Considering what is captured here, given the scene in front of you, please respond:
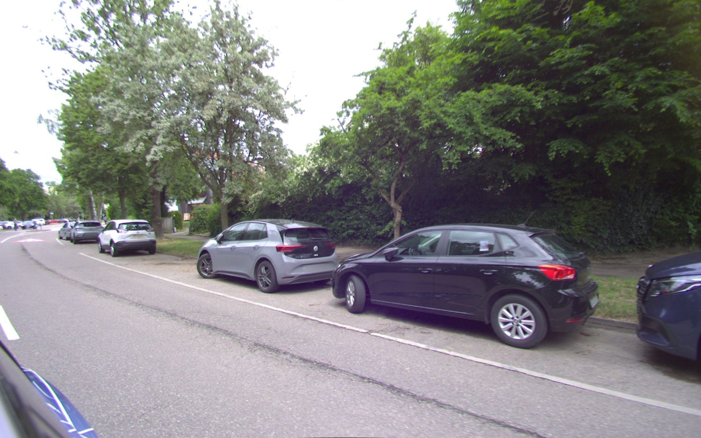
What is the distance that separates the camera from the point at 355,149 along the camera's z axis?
10.4 meters

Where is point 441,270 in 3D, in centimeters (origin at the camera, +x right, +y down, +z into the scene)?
(130, 69, 489)

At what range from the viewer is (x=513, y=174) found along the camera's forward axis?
945 cm

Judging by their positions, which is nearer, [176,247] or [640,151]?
[640,151]

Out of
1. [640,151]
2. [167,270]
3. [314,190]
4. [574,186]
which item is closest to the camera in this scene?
[640,151]

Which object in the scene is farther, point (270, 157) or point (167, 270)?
point (270, 157)

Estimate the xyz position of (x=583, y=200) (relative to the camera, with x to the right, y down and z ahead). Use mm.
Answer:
(6679, -455, 10208)

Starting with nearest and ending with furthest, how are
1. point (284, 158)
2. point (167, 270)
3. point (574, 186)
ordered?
1. point (574, 186)
2. point (167, 270)
3. point (284, 158)

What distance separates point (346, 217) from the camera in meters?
15.1

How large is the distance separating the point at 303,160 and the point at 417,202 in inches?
243

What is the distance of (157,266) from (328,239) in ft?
25.6

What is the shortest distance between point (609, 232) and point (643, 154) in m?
2.76

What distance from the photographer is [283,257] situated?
7435mm

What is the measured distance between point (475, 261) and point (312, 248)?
387cm

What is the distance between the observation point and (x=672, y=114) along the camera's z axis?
25.8 feet

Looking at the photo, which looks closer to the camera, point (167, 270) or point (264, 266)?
point (264, 266)

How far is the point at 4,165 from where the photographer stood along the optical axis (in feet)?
200

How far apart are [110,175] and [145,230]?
12100 millimetres

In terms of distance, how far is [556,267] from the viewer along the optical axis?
4009 mm

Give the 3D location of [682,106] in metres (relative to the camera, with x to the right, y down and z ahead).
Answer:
(6.39, -2.05, 6.89)

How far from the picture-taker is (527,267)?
421cm

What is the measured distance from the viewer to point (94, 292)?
828cm

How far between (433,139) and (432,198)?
4037 millimetres
